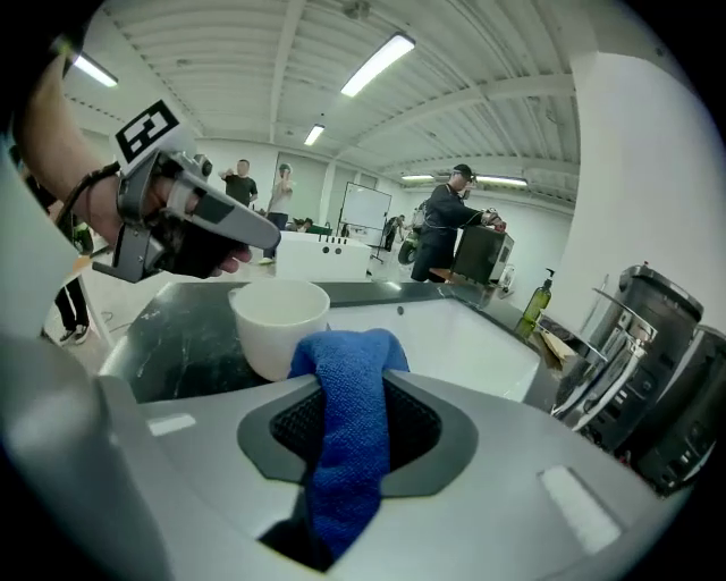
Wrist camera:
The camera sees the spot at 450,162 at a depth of 3.0m.
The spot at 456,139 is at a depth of 2.2m.
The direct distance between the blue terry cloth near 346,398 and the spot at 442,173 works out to 5.2m.
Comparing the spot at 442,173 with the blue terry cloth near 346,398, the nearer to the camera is the blue terry cloth near 346,398.
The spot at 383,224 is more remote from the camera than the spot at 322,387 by 3.9m.
